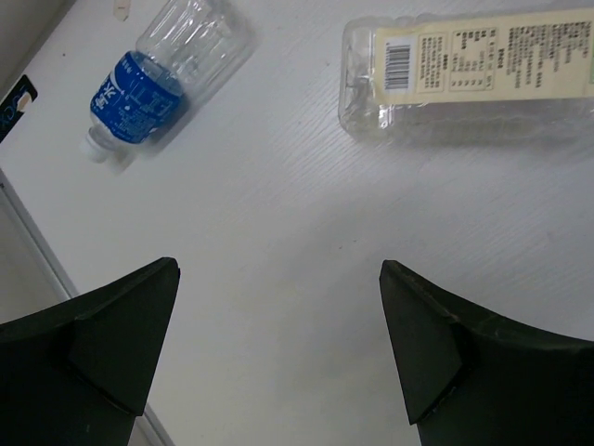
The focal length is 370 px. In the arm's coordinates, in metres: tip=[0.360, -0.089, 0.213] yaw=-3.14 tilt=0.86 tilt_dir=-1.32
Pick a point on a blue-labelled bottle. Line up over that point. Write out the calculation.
Blue-labelled bottle: pixel (153, 88)
Spot straight below the gripper: (345, 233)
Error right in the image ≈ -0.166 m
Error up in the image ≈ 0.131 m
Image right, in the arm's axes = (cos(yaw), sin(yaw)) = (cos(-3.14), sin(-3.14)) = (-1.000, -0.002)
Image up, in the arm's axes = (-sin(yaw), cos(yaw)) = (0.002, -1.000)
Move = error right × image right + error up × image up = -0.166 × (-1.000, -0.002) + 0.131 × (0.002, -1.000) = (0.166, -0.131) m
New position = tip + move = (0.360, -0.089) + (0.166, -0.131) = (0.526, -0.220) m
Distance to move = √(0.166² + (-0.131)²) = 0.211 m
Lined up before moving (within 0.02 m)? 0.211 ≥ 0.02, so no
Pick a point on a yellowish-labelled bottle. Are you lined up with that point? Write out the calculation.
Yellowish-labelled bottle: pixel (473, 70)
Spot straight below the gripper: (345, 233)
Error right in the image ≈ 0.092 m
Error up in the image ≈ 0.111 m
Image right, in the arm's axes = (cos(yaw), sin(yaw)) = (cos(-3.14), sin(-3.14)) = (-1.000, -0.002)
Image up, in the arm's axes = (-sin(yaw), cos(yaw)) = (0.002, -1.000)
Move = error right × image right + error up × image up = 0.092 × (-1.000, -0.002) + 0.111 × (0.002, -1.000) = (-0.092, -0.111) m
New position = tip + move = (0.360, -0.089) + (-0.092, -0.111) = (0.268, -0.200) m
Distance to move = √((-0.092)² + (-0.111)²) = 0.144 m
Lined up (within 0.02 m)? 0.144 ≥ 0.02, so no
